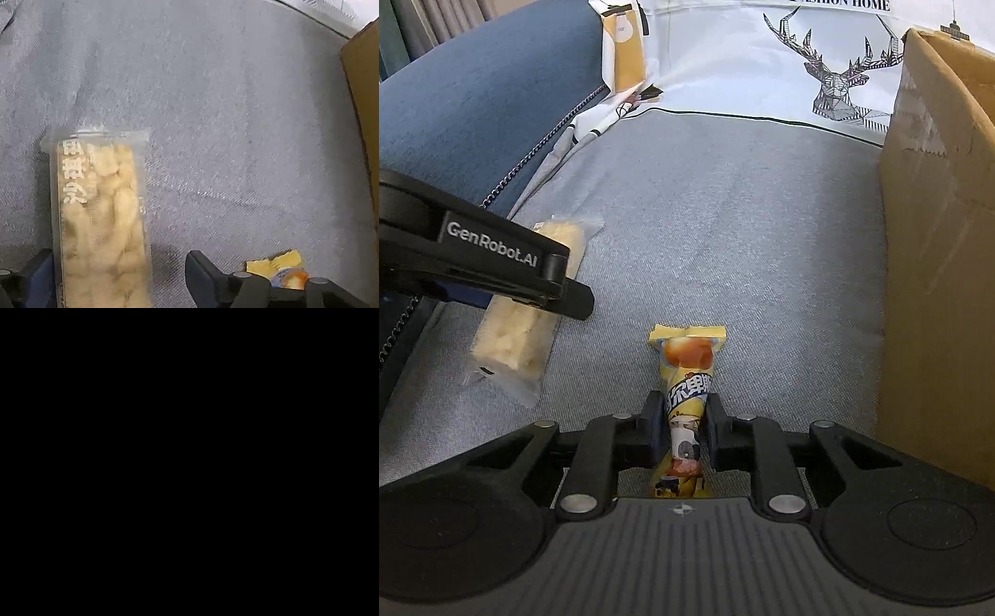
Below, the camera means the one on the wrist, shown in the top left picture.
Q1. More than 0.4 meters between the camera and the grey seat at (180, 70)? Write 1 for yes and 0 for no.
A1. 0

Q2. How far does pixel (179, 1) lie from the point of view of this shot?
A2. Around 0.259 meters

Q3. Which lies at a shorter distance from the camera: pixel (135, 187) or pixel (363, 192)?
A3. Pixel (135, 187)

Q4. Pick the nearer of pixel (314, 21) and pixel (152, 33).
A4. Pixel (152, 33)

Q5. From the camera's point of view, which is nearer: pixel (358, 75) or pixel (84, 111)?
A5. Pixel (84, 111)

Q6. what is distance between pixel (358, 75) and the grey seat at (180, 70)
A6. Around 0.174 meters

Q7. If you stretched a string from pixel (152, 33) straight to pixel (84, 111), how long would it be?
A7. Around 0.081 meters

